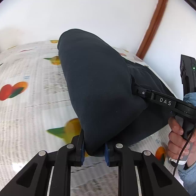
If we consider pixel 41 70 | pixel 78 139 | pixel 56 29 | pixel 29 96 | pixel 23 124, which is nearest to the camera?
pixel 78 139

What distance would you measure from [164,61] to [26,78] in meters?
0.81

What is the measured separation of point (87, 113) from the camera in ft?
0.32

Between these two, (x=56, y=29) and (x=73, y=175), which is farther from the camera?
(x=56, y=29)

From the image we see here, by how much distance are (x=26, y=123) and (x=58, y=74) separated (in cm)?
14.1

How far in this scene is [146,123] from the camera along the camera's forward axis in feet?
0.55

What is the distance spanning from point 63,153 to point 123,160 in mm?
48

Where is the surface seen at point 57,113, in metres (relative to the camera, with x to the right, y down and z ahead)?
(-0.069, 0.025, 0.146)

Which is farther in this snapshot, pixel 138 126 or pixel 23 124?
pixel 138 126

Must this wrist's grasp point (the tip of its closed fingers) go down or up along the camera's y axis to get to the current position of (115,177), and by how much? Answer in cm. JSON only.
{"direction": "down", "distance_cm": 7.3}

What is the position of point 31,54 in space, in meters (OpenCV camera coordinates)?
(-0.242, -0.170, 0.253)

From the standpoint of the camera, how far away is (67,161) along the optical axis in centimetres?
5.6

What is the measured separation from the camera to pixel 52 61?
248 millimetres

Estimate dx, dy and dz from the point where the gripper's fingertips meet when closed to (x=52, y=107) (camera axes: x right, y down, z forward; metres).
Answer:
(-0.075, -0.028, 0.022)

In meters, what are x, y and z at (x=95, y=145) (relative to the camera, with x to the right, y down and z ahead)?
(-0.002, 0.048, 0.086)

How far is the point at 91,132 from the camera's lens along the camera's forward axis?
0.09 metres

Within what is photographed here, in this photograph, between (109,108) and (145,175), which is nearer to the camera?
(145,175)

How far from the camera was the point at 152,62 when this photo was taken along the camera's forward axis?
0.63 meters

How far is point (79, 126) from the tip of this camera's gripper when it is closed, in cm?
2.8

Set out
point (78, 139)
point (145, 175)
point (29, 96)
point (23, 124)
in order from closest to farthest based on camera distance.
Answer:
point (145, 175)
point (78, 139)
point (23, 124)
point (29, 96)

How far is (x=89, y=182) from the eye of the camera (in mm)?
87

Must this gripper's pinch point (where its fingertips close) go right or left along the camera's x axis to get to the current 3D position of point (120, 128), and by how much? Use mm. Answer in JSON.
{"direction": "right", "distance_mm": 31}

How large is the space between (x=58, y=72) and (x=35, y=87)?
0.241 feet

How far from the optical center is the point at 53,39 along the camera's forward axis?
38.5 centimetres

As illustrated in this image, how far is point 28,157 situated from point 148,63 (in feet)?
2.87

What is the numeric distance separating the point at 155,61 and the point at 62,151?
32.19 inches

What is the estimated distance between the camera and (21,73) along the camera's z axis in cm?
18.0
